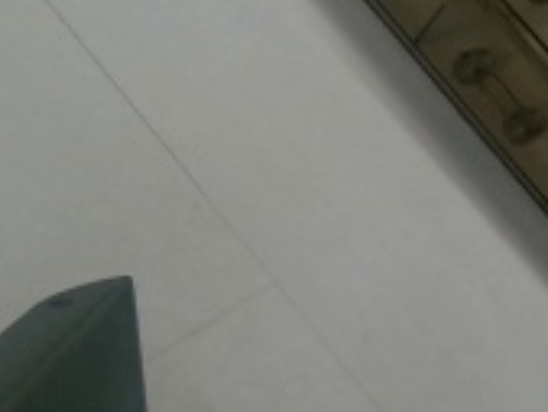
Query: Please give distance of the spot at [426, 108] from the spot at [342, 361].
(1) 424 millimetres
(2) 210 millimetres
(3) 856 millimetres
(4) 104 millimetres
Result: 4
Query: Please give distance of the spot at [134, 121] from the spot at [89, 160].
Result: 18 millimetres
Query: Please give distance of the spot at [361, 390] from the spot at [377, 118].
(1) 59 millimetres
(2) 92 millimetres
(3) 227 millimetres
(4) 145 millimetres
Result: 2
Query: How far does the spot at [134, 121] lie from the point of view of this shot?
(1) 269 millimetres
(2) 178 millimetres
Result: 2
Query: The spot at [141, 270] — depth?
(1) 155 millimetres
(2) 296 millimetres
Result: 1
Query: Range to the spot at [377, 118]?
(1) 917 millimetres
(2) 218 millimetres
(3) 447 millimetres
Result: 2
